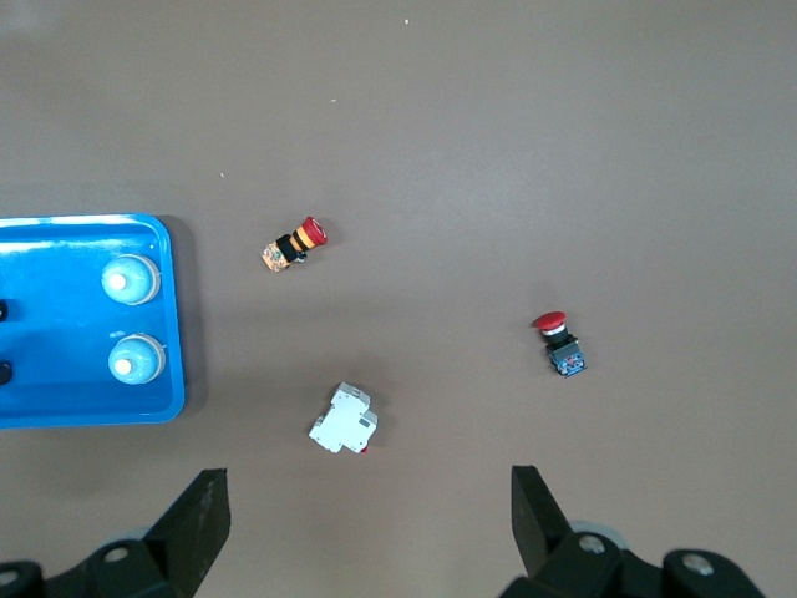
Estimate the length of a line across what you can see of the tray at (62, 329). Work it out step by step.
Physical size ≈ 26.2 cm
Edge pixels: (85, 215), (92, 423)
Size in the image = √((92 - 85)² + (423 - 215)²) = 208 px
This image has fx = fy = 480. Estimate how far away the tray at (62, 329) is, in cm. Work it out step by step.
Distance from the camera = focal length · physical size / size in the image = 480 · 26.2 / 208 = 60.5 cm
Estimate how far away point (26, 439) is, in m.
0.646
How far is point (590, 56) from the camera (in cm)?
58.2
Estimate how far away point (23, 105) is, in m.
0.591
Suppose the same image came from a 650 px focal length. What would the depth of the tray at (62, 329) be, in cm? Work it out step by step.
Distance from the camera = focal length · physical size / size in the image = 650 · 26.2 / 208 = 81.9 cm
